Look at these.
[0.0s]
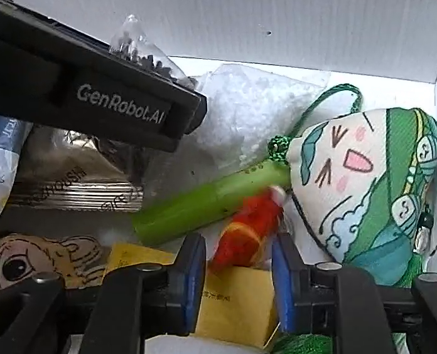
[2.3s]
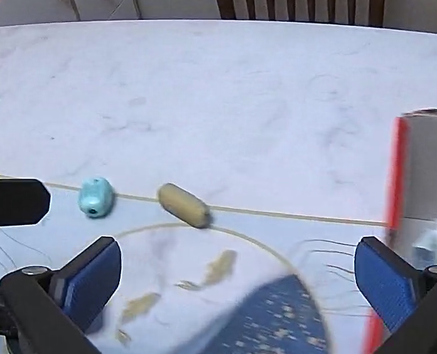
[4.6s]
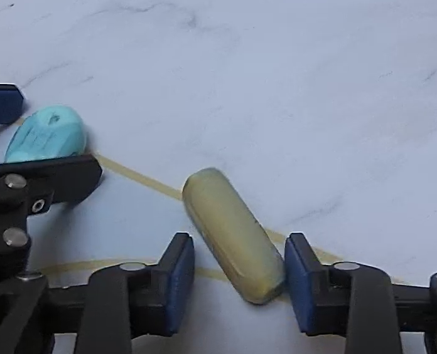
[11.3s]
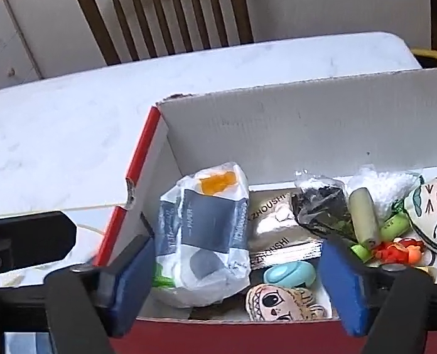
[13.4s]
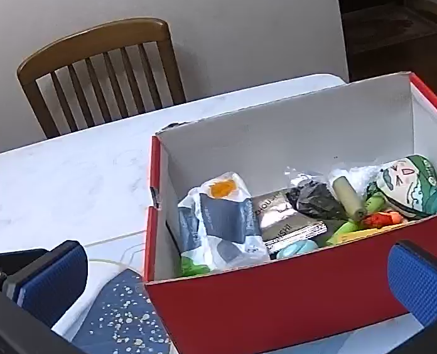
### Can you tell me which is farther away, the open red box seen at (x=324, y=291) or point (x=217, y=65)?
point (x=217, y=65)

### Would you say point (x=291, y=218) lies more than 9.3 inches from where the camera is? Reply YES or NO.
YES.

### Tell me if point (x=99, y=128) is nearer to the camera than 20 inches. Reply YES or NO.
NO.

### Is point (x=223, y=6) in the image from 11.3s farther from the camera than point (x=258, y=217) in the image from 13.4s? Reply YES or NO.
YES.

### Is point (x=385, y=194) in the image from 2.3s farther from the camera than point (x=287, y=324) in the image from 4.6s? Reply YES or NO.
YES.

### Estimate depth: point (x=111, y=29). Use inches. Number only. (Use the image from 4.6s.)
9.2

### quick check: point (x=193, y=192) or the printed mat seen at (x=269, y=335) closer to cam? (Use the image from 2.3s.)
printed mat seen at (x=269, y=335)

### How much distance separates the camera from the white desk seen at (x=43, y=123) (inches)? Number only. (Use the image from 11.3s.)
25.3

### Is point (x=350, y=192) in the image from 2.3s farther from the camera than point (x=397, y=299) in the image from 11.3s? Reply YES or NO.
YES.

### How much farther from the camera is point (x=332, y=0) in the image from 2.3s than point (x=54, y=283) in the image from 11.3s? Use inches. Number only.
39.4

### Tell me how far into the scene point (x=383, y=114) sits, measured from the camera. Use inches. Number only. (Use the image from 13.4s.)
18.6

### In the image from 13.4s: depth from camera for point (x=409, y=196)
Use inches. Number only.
16.2

